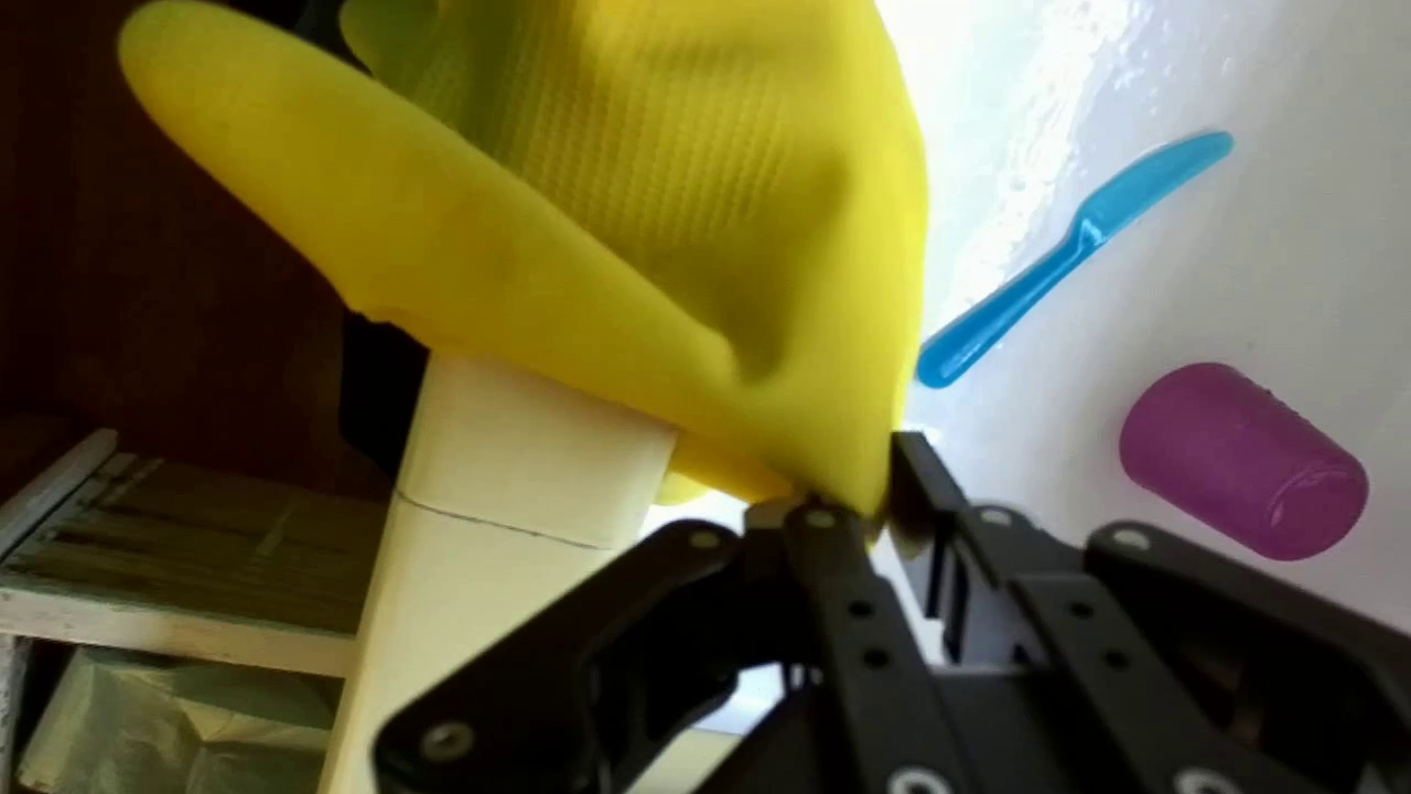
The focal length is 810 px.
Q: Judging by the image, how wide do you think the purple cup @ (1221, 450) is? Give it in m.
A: 0.07
